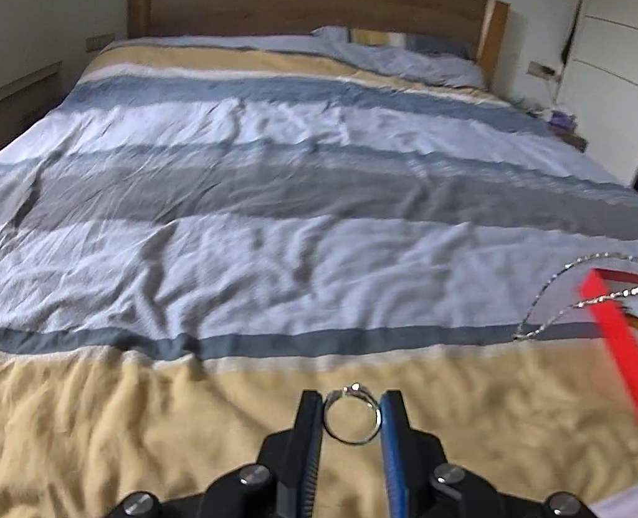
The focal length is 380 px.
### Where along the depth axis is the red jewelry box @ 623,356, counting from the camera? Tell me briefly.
Roughly 29.4 centimetres.

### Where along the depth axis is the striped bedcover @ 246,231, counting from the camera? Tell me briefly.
Roughly 41.7 centimetres.

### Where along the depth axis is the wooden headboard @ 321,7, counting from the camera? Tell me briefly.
Roughly 150.0 centimetres.

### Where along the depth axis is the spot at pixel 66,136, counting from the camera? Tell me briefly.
Roughly 67.3 centimetres.

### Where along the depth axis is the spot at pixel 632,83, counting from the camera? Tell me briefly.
Roughly 120.9 centimetres.

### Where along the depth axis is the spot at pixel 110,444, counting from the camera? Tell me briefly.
Roughly 20.8 centimetres.

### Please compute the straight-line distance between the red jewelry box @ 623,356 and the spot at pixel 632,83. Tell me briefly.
approx 174.6 centimetres

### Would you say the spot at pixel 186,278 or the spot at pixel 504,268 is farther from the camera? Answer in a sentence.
The spot at pixel 504,268 is more distant.

